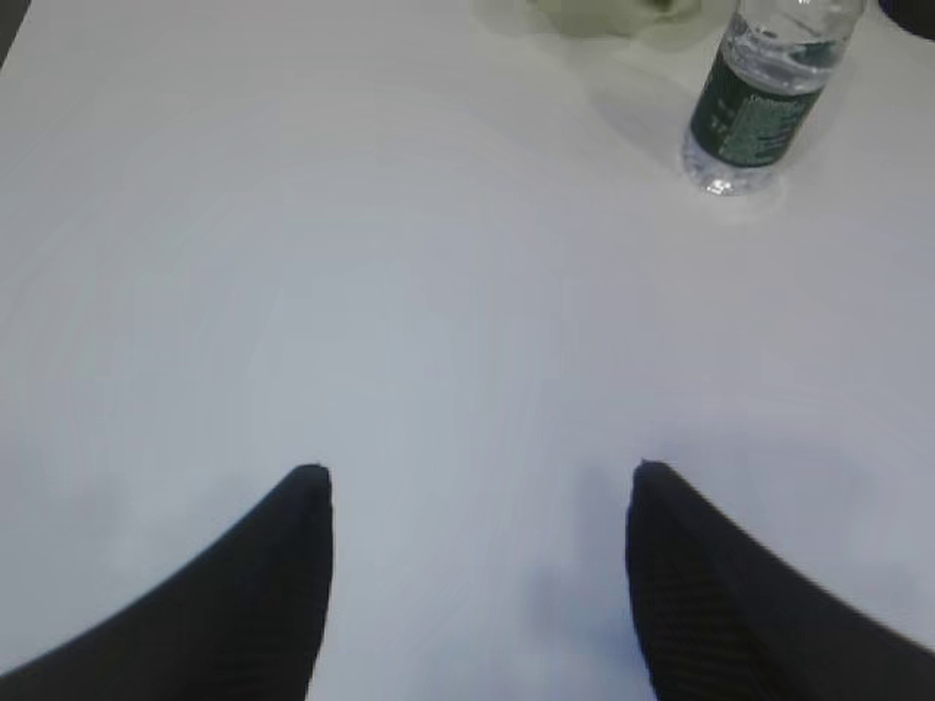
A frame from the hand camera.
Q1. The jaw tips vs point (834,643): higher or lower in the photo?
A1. higher

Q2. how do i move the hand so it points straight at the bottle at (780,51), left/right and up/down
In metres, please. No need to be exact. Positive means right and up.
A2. [0.15, 0.07]

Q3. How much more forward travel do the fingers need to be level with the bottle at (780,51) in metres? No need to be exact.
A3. 0.28

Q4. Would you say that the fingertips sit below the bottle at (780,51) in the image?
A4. yes

